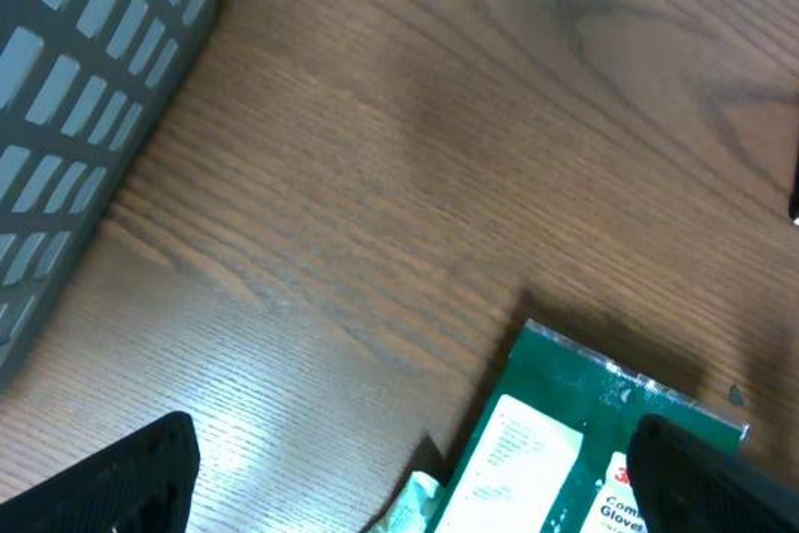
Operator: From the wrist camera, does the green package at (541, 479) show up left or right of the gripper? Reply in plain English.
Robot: In the photo, the green package at (541, 479) is found to the right of the gripper.
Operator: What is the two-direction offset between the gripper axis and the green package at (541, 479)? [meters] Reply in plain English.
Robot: The alignment correction needed for the green package at (541, 479) in the gripper's frame is 0.076 meters right and 0.159 meters down.
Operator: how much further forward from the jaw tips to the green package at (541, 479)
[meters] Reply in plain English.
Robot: The forward offset of the green package at (541, 479) from the gripper's fingertips along the gripper's axis is 0.125 meters.
